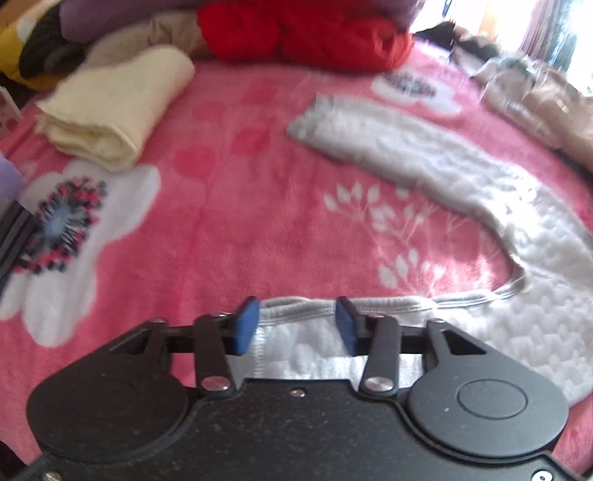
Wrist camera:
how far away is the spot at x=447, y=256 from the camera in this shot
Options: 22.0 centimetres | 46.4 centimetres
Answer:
22.0 centimetres
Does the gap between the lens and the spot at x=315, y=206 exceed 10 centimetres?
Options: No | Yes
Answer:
Yes
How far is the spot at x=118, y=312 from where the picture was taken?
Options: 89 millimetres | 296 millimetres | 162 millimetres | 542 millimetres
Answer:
162 millimetres
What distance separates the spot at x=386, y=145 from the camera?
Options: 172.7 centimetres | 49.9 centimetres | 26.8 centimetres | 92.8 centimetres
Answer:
26.8 centimetres
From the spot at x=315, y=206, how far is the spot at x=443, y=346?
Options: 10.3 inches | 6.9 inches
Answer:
6.9 inches
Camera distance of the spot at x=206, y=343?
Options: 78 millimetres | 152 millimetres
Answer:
78 millimetres
